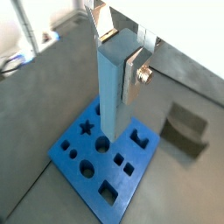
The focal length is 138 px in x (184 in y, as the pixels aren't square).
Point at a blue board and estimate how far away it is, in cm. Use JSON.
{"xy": [101, 157], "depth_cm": 37.0}
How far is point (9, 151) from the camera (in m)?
0.345
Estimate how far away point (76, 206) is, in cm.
35.6
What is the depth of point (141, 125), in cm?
42.1
